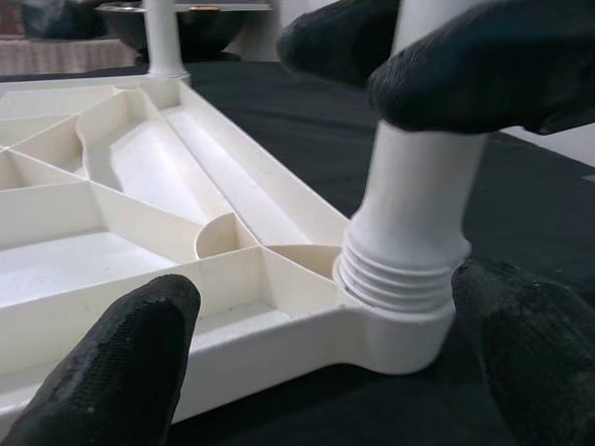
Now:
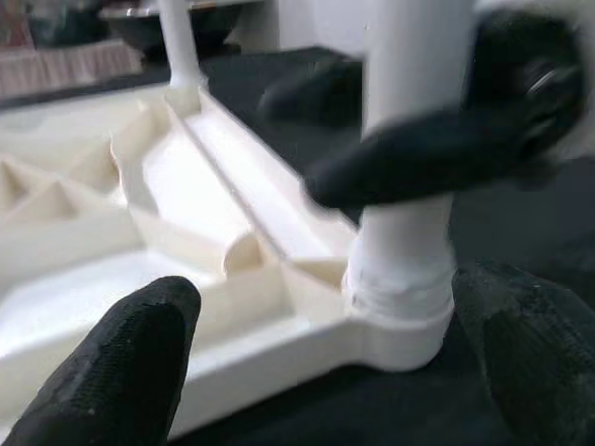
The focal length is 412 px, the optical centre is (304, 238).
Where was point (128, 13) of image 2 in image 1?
[125, 9]
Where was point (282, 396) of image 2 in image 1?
[253, 398]
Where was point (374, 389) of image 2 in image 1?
[363, 397]
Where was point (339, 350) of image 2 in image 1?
[325, 346]
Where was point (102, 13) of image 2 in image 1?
[100, 8]
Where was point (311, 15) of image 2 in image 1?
hidden
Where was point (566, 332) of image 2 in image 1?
on the gripper
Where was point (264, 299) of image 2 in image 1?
[242, 284]
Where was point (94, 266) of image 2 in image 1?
[51, 240]
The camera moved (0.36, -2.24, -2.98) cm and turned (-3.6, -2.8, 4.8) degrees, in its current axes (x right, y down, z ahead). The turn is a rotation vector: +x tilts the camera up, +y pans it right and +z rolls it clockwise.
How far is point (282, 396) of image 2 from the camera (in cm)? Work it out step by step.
In image 1: (253, 398)
Lens distortion: small
With the camera's turn undone = (253, 398) rotated by (3.6, 2.8, -4.8) degrees = (286, 371)
Shift in y = 371 - 396 = -25 px
Pixels from centre = 371 - 238 = 133 px
Depth = (focal length × move down - pixels from centre × move ahead) / shift = (412 × (-2.24) - 133 × (-2.98)) / (-25) = (-922.88 - (-396.34)) / (-25) = -526.54 / (-25) = 21.1 cm
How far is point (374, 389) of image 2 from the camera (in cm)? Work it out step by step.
In image 1: (363, 397)
Lens distortion: small
With the camera's turn undone = (363, 397) rotated by (3.6, 2.8, -4.8) degrees = (394, 363)
Shift in y = 363 - 389 = -26 px
Pixels from centre = 363 - 238 = 125 px
Depth = (focal length × move down - pixels from centre × move ahead) / shift = (412 × (-2.24) - 125 × (-2.98)) / (-26) = (-922.88 - (-372.5)) / (-26) = -550.38 / (-26) = 21.2 cm
